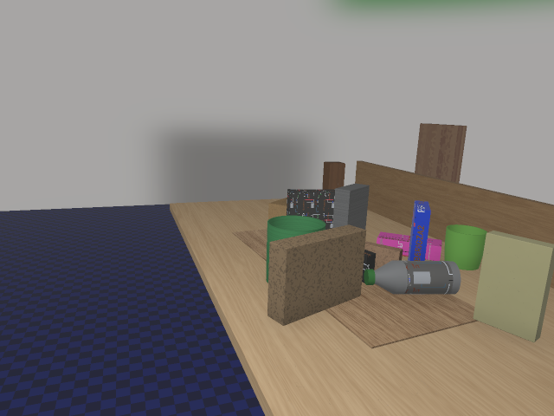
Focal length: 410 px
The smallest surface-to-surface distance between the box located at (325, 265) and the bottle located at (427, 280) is 1.3 cm.
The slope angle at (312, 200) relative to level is 90 deg.
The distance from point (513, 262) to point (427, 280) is 15.8 cm.
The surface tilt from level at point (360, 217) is 90 deg.
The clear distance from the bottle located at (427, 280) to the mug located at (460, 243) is 12.9 cm.
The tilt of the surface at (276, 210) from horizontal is 90 deg.
